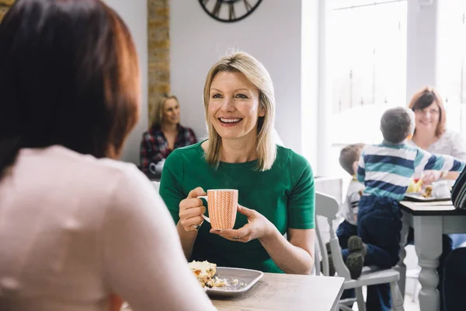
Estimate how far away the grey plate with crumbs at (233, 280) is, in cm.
116.7
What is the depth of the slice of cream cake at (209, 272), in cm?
113.6
